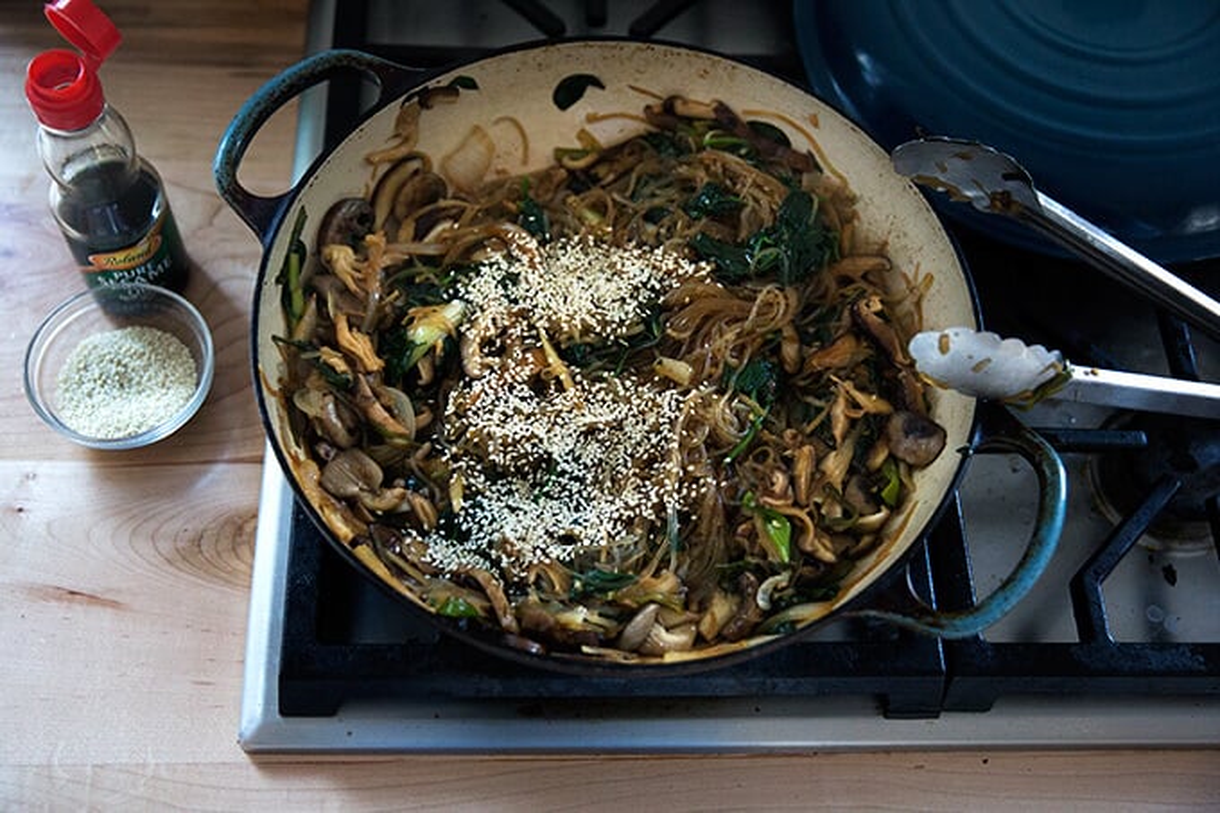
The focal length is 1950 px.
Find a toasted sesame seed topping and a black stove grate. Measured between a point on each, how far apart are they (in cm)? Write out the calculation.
Toasted sesame seed topping: at (555, 426), depth ≈ 86.3 cm
Black stove grate: at (453, 668), depth ≈ 83.4 cm
Gap in the image plane ≈ 11.2 cm
Depth gap = 86.3 - 83.4 = 2.9 cm
Total distance = √(gap in the image plane² + depth gap²) = √(11.2² + 2.9²) = 11.6 cm
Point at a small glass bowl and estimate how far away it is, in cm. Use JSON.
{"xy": [115, 318], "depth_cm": 94.5}
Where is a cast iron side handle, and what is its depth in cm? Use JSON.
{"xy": [1034, 551], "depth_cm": 77.6}
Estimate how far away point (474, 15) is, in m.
1.020
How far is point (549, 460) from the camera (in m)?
0.863
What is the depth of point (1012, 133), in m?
0.906
